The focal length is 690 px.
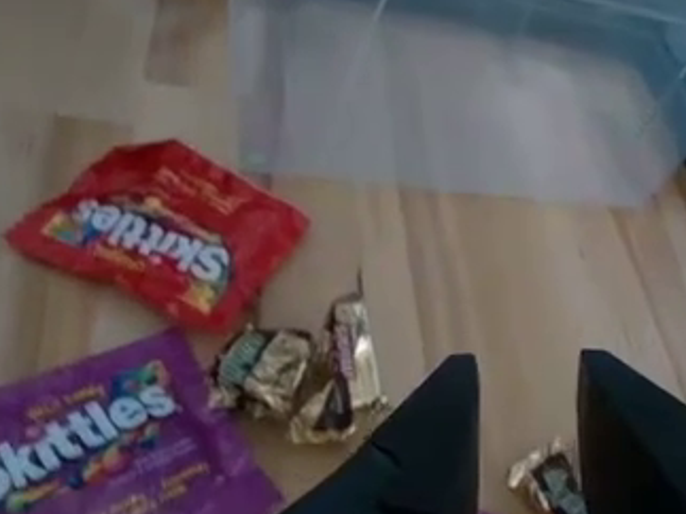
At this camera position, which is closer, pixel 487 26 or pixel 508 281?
pixel 487 26

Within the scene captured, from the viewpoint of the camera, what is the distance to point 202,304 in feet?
0.81

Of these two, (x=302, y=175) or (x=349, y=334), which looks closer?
(x=349, y=334)

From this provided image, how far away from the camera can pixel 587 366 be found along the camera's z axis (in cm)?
9.6

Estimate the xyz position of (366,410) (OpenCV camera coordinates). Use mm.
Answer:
(8, 50, 225)

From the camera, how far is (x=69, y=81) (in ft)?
1.01

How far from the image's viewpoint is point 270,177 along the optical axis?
30.1cm

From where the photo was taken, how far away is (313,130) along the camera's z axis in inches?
11.24

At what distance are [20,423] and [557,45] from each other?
216mm

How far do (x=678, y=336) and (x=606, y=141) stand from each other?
0.310 feet

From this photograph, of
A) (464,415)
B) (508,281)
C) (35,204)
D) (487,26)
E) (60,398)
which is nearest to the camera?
(464,415)

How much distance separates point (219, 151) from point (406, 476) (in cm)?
25.1

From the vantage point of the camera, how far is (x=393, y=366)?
0.25m

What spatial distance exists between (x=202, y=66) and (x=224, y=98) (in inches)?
0.90

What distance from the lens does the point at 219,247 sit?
0.849ft

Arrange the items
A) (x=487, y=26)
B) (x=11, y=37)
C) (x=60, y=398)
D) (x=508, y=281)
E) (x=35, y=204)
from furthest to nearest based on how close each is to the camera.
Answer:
1. (x=11, y=37)
2. (x=508, y=281)
3. (x=35, y=204)
4. (x=487, y=26)
5. (x=60, y=398)

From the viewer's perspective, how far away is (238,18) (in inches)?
9.54

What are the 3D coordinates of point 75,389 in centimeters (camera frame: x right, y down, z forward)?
(-7.9, 4.0, 22.1)

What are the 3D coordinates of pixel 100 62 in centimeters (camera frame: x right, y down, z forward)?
(-10.4, -8.5, 32.1)

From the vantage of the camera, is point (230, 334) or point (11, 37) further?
point (11, 37)

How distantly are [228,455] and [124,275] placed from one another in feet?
0.24

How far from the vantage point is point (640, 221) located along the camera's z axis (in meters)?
0.34

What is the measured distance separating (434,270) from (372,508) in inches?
9.01
